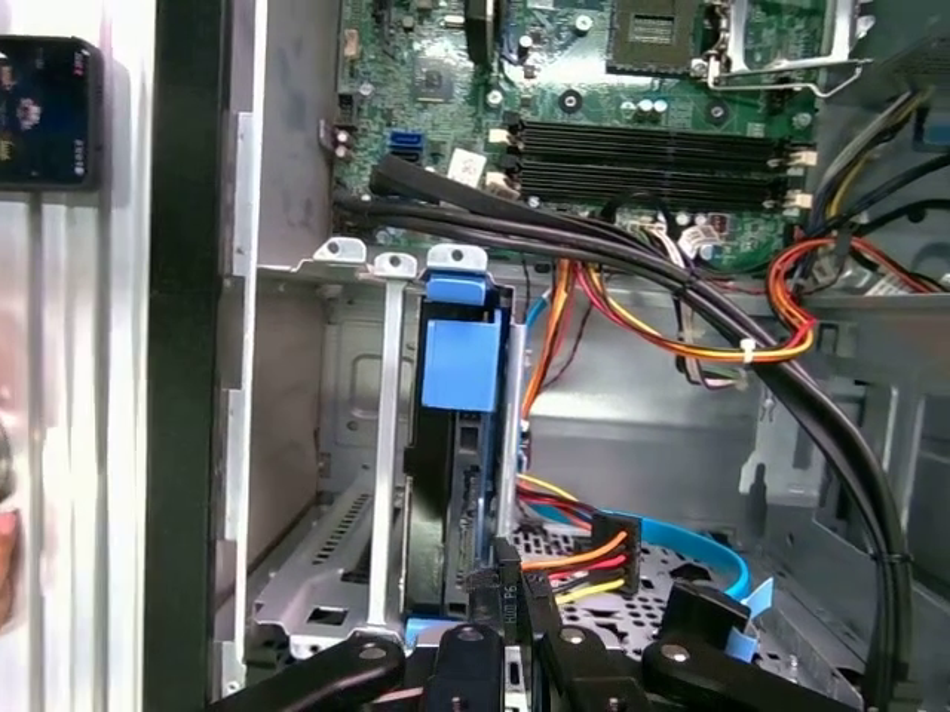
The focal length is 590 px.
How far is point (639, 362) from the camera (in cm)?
33.0
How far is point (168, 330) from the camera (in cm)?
15.8
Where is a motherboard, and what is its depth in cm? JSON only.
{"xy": [579, 104], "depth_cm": 30.0}
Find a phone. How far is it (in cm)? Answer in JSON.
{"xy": [51, 74], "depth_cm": 31.2}
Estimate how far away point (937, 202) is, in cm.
30.6
